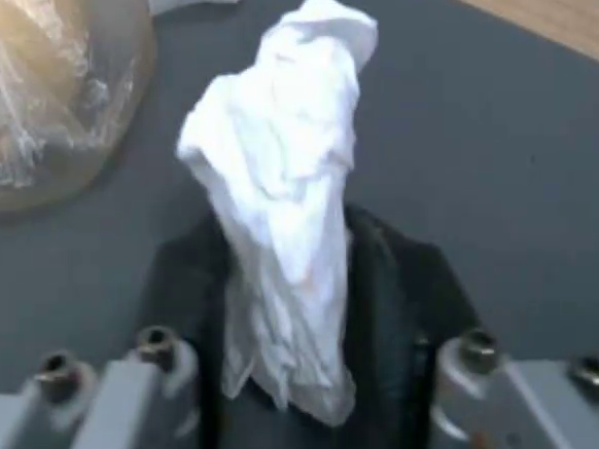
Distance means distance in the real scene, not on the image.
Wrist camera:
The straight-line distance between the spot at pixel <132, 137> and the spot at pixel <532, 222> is 12 cm.
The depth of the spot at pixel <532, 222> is 16 cm.
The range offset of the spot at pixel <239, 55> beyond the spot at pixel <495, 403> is 10 cm.
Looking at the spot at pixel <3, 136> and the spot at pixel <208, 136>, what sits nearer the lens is the spot at pixel <208, 136>.
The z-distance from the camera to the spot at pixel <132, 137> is 15 cm.
